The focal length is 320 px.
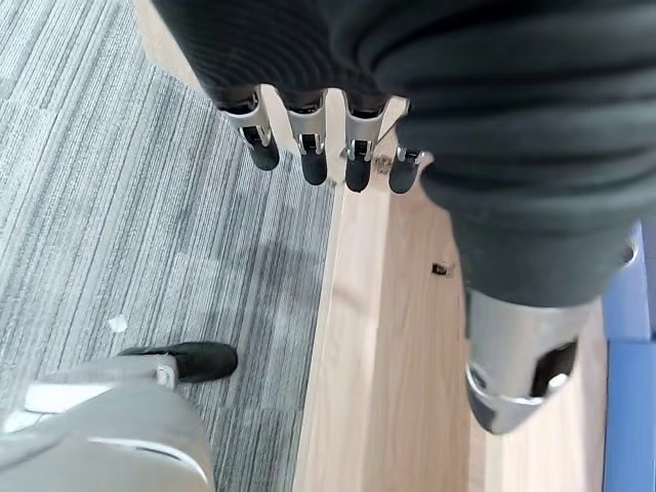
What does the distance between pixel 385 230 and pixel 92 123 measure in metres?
0.564

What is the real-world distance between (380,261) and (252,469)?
0.440 meters

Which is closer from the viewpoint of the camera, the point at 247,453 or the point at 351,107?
the point at 351,107

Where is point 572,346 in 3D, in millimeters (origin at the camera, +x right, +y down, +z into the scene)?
(51, 18, 69)

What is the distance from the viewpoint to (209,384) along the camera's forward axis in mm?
552

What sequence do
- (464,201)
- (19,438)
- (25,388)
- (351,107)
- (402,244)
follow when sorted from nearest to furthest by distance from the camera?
(464,201) → (351,107) → (19,438) → (25,388) → (402,244)

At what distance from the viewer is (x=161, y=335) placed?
1.761 feet

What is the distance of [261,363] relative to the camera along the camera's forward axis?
589mm

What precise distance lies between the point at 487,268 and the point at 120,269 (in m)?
0.607

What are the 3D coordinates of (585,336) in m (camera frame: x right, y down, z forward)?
(0.212, 0.061, 0.271)

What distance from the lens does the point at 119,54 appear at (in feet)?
1.939

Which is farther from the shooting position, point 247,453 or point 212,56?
point 247,453

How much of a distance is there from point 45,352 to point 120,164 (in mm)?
322

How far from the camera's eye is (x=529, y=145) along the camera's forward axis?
0.049 metres

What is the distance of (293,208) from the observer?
0.665 m

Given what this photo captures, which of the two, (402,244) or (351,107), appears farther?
(402,244)

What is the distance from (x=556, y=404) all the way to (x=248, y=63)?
12.23 inches

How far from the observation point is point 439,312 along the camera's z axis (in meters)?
0.668

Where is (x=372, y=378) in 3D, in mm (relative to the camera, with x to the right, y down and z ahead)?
(69, 214, 597)

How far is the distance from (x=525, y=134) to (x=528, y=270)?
0.080 feet

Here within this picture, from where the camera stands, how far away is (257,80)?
0.084m

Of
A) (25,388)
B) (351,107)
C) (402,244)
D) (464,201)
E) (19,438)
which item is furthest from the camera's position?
(402,244)

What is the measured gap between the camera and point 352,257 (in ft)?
2.068
